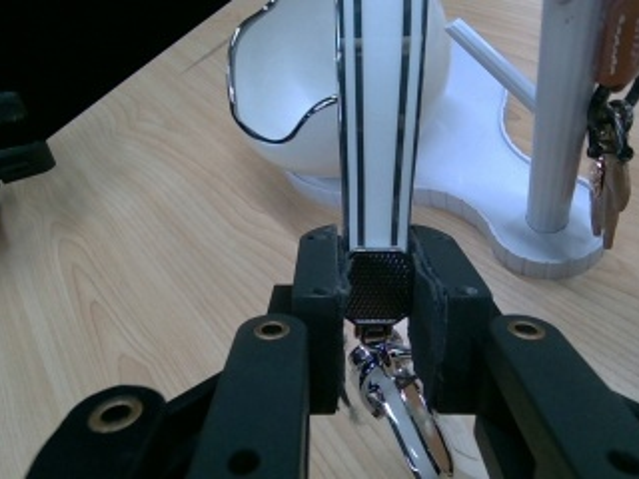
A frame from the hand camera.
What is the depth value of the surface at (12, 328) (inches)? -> The depth is 12.9 in.
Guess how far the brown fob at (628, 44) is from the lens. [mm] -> I'd say 119 mm.
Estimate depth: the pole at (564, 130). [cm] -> 15.9 cm or so.
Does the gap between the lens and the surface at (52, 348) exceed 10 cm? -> yes
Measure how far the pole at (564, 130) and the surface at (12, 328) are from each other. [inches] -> Roughly 14.7 in.
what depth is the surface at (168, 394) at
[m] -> It's roughly 0.249 m from the lens.
